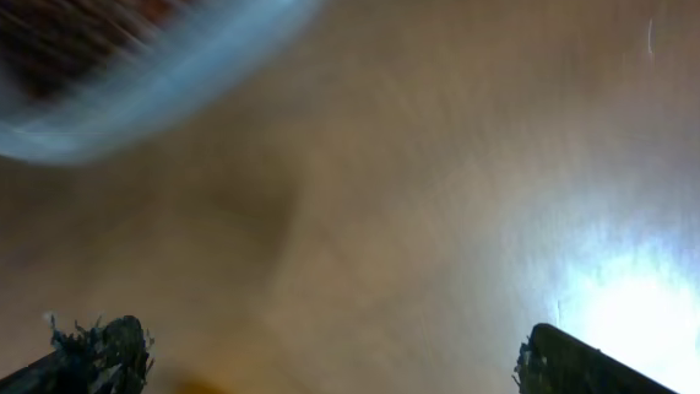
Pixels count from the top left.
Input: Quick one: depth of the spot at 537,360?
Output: 0.092 m
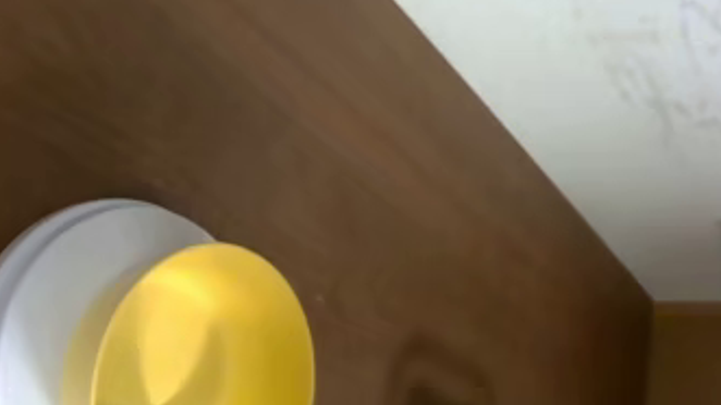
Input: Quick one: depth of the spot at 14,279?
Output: 0.275 m
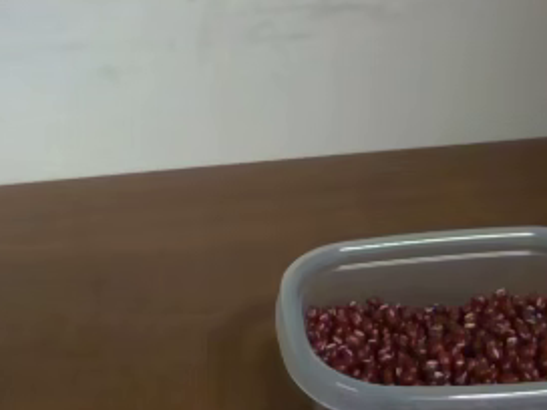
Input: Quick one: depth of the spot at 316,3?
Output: 0.574 m
